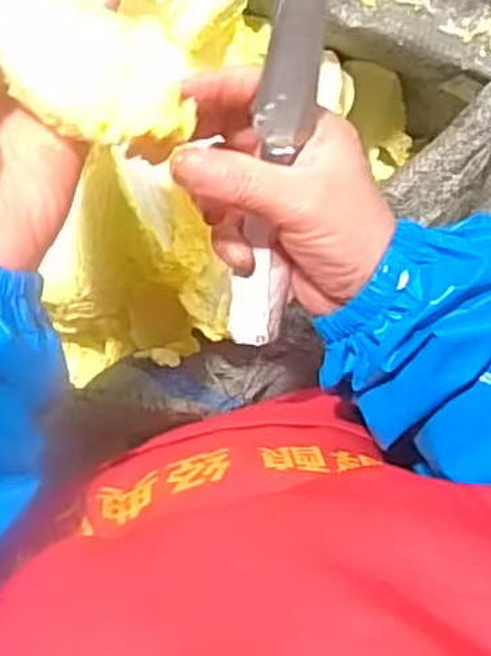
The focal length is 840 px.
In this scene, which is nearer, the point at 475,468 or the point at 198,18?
the point at 475,468

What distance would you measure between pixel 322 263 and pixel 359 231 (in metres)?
0.02

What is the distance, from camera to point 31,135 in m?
0.36

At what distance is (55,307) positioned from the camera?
0.55 m

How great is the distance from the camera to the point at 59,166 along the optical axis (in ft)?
1.18

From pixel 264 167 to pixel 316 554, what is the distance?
0.538 feet

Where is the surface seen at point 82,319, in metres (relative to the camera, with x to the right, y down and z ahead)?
(-0.108, -0.006, 0.563)

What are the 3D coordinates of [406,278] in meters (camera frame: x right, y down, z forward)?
(0.067, -0.021, 0.345)

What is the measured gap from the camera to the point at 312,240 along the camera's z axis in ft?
1.14

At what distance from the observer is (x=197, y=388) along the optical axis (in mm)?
566

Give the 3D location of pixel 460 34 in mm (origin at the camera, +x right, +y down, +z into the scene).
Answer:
(142, -193, 538)

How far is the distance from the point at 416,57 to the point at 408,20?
2.4cm

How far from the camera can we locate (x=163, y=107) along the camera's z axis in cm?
33.5

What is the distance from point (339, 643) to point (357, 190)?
0.20 m

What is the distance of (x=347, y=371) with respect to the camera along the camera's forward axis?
0.38m

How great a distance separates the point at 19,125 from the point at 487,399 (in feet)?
0.75

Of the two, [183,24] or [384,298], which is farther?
[183,24]

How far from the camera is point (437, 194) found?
55.1 centimetres

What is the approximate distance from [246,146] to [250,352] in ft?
0.75

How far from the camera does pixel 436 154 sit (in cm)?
54.8
